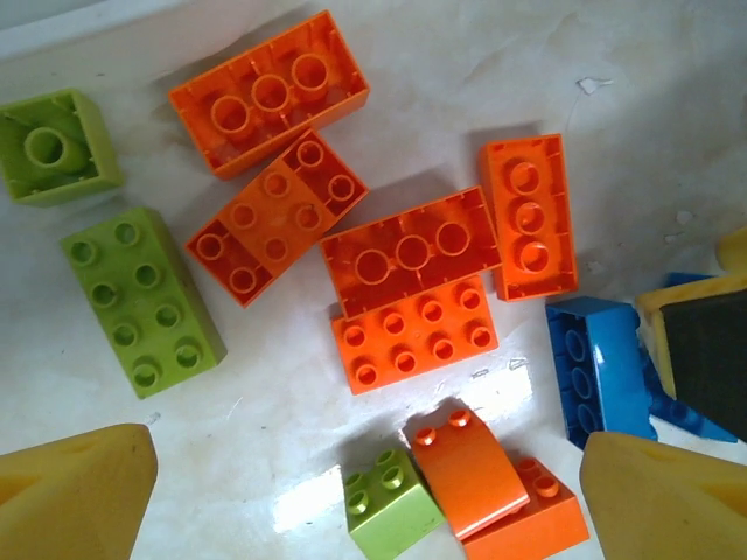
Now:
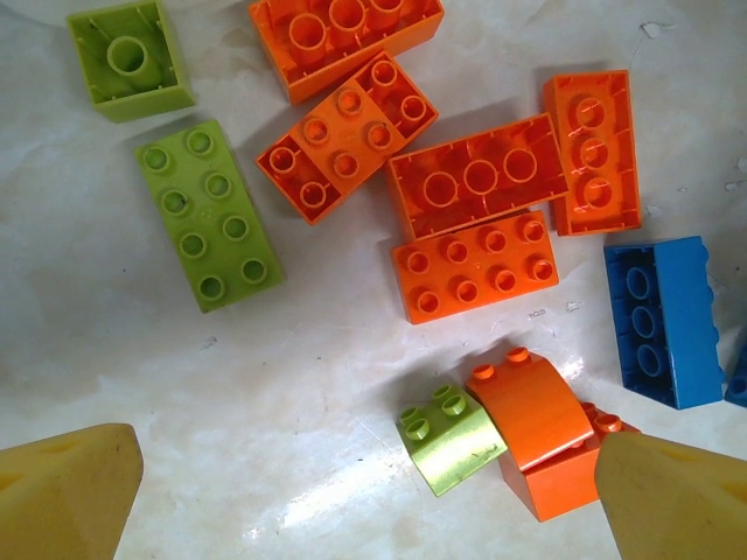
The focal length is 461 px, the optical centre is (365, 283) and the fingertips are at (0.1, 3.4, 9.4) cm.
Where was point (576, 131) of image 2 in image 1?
[511, 196]
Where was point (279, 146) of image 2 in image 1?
[206, 232]
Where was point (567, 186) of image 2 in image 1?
[501, 256]
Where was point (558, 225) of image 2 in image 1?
[497, 287]
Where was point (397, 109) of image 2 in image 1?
[325, 188]
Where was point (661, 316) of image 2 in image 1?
[594, 381]
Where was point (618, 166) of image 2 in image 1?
[555, 227]
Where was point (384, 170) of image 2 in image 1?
[315, 250]
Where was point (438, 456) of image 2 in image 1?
[377, 530]
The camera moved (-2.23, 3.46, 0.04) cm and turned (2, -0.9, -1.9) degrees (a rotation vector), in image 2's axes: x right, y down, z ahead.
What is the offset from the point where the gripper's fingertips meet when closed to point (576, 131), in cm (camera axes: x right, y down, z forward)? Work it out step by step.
Match in image 1: (511, 196)
Lens distortion: small
Corrected for the turn = (511, 196) rotated by (-2, 0.9, 1.9) degrees = (521, 217)
Disparity in y = 217 − 131 = 86 px
Pixels from centre = 217 − 283 = -66 px
Depth = (focal length × move down − pixels from centre × move ahead) ÷ disparity = (461 × 3.46 − (-66) × 0.04) ÷ 86 = (1595.06 − (-2.64)) ÷ 86 = 1597.7 ÷ 86 = 18.6 cm
Right of the camera = (x − centre x) × depth ÷ focal length = (576 − 365) × 18.6 ÷ 461 = 8.5 cm
Down from the camera = (y − centre y) × depth ÷ focal length = (131 − 283) × 18.6 ÷ 461 = -6.1 cm
Offset = (right, down, depth) − fingertips = (8.5, -6.1, 18.6) − (0.1, 3.4, 9.4) = (8.4, -9.5, 9.2) cm
Between the fingers? no
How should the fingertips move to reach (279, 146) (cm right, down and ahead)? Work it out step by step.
Match in image 1: (206, 232)
Lens distortion: small
Corrected for the turn = (206, 232) rotated by (-2, 0.9, 1.9) degrees = (216, 243)
Disparity in y = 243 − 146 = 97 px
Pixels from centre = 243 − 283 = -40 px
Depth = (focal length × move down − pixels from centre × move ahead) ÷ disparity = (461 × 3.46 − (-40) × 0.04) ÷ 97 = (1595.06 − (-1.6)) ÷ 97 = 1596.66 ÷ 97 = 16.5 cm
Right of the camera = (x − centre x) × depth ÷ focal length = (279 − 365) × 16.5 ÷ 461 = -3.1 cm
Down from the camera = (y − centre y) × depth ÷ focal length = (146 − 283) × 16.5 ÷ 461 = -4.9 cm
Offset = (right, down, depth) − fingertips = (-3.1, -4.9, 16.5) − (0.1, 3.4, 9.4) = (-3.2, -8.3, 7.1) cm
Between the fingers? no
